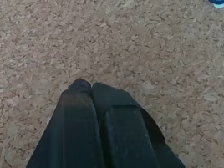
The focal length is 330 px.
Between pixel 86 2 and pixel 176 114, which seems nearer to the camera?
pixel 176 114

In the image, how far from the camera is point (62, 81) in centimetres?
11.0

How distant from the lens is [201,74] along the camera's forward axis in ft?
0.375

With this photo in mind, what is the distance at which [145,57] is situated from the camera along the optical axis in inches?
4.59

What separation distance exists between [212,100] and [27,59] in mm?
63

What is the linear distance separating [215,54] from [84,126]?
0.067 m

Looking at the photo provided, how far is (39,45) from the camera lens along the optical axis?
11.7cm

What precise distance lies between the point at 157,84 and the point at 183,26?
2.7 centimetres

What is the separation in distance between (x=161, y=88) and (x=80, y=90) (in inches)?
1.15

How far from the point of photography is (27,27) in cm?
12.0

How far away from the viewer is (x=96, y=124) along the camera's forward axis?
72mm

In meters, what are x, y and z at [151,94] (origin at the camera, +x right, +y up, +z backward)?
(0.012, -0.003, -0.110)

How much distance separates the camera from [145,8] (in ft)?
0.416

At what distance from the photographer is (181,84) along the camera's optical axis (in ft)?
0.368

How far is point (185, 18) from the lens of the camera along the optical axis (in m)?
0.125

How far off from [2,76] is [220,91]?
72 millimetres

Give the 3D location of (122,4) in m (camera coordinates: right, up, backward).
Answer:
(0.004, 0.031, -0.127)

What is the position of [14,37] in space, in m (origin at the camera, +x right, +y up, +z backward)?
(-0.036, 0.017, -0.118)

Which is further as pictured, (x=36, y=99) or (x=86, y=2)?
(x=86, y=2)

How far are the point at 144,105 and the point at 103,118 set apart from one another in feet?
0.117
